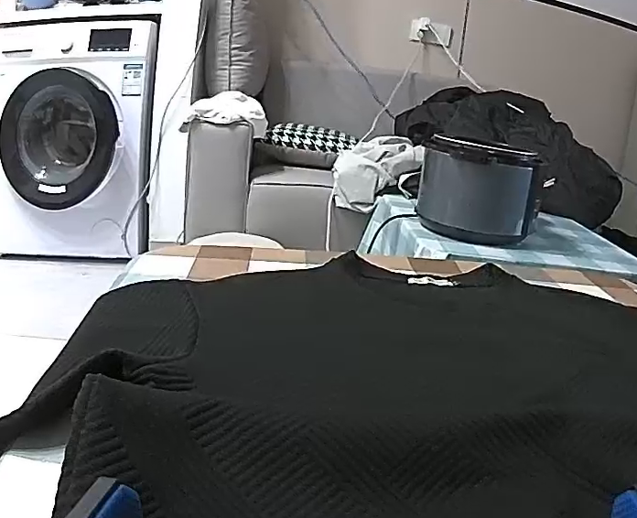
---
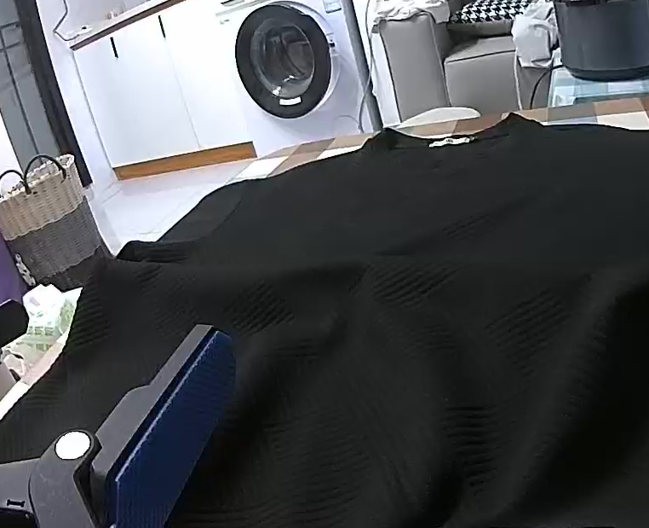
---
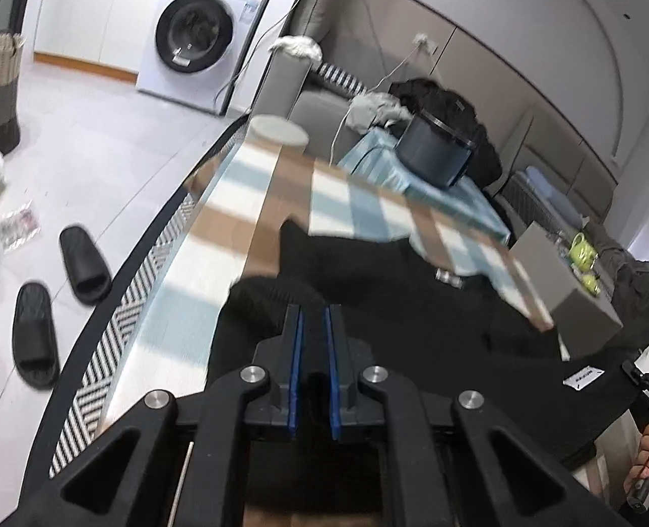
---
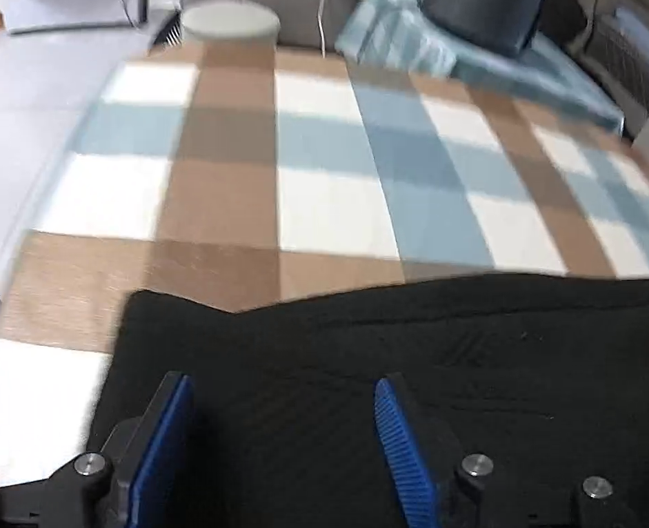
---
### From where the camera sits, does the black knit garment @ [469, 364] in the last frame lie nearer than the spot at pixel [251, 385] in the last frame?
No.

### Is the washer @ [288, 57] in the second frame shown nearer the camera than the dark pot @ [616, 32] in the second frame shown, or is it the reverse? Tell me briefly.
The dark pot sits closer.

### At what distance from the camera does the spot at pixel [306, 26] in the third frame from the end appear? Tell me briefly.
Roughly 1.95 m from the viewpoint.

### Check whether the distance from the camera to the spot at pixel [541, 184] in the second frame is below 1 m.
Yes.

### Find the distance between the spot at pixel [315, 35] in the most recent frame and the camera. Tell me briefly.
Roughly 1.29 m.

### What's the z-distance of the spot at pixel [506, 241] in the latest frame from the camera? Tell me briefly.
0.29 m, roughly.

